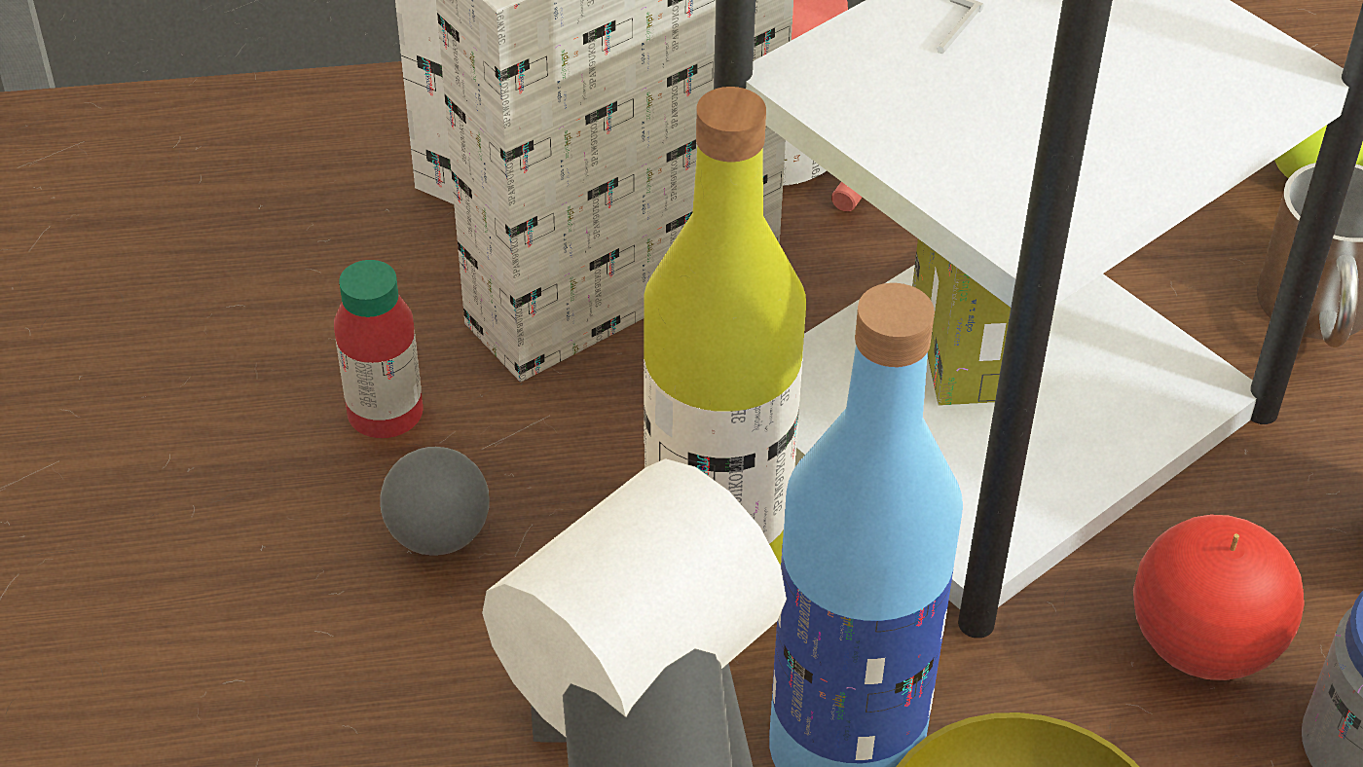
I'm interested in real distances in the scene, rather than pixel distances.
est. distance pixel (220, 529) to pixel (1125, 470) ... 48.5 cm
pixel (1240, 516) observed depth ... 117.9 cm
distance from camera to the bottle at pixel (727, 325) ... 99.2 cm
the ball at pixel (434, 500) vs pixel (383, 250) closest ... The ball at pixel (434, 500)
viewer distance to pixel (387, 501) ... 112.7 cm
